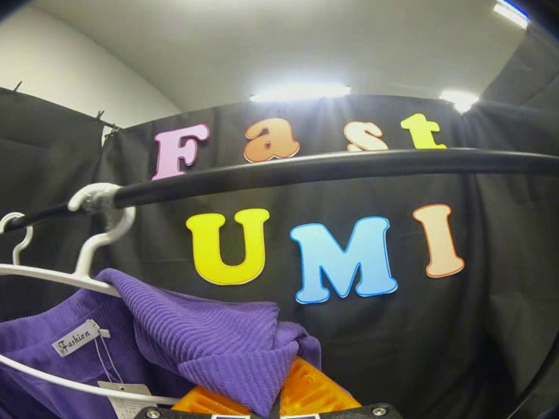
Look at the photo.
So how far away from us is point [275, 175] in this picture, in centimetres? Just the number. 15.0
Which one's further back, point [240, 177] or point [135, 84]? point [135, 84]
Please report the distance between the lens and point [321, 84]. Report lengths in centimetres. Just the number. 285.3
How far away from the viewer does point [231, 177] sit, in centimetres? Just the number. 15.5
